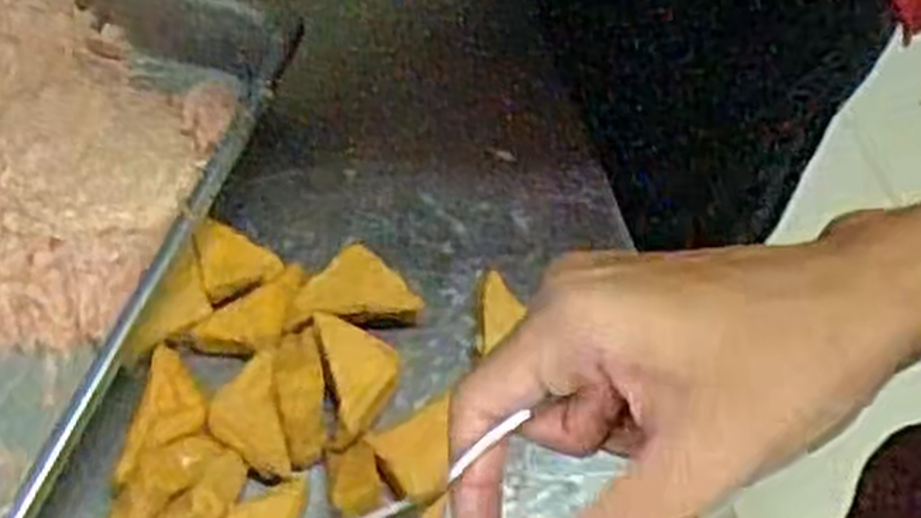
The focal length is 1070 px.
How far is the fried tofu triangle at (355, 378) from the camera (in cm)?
62.4
